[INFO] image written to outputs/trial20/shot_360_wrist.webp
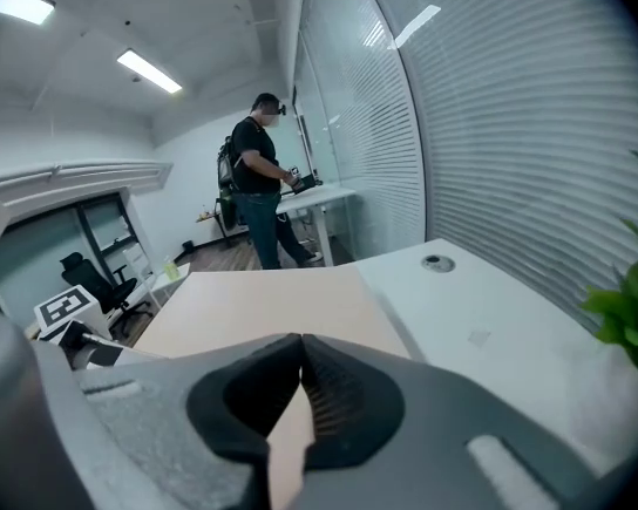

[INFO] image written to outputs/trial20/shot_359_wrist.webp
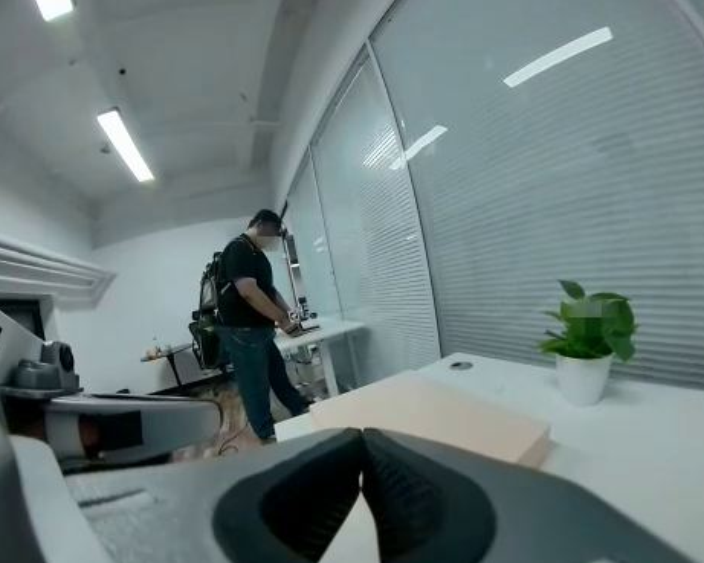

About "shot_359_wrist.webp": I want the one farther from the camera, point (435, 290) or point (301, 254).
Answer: Point (301, 254), by depth.
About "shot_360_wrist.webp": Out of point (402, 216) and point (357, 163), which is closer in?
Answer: Point (402, 216) is in front.
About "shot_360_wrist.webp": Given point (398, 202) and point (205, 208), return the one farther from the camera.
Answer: Point (205, 208) is deeper.
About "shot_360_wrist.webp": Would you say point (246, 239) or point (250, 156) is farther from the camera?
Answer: I think point (246, 239).
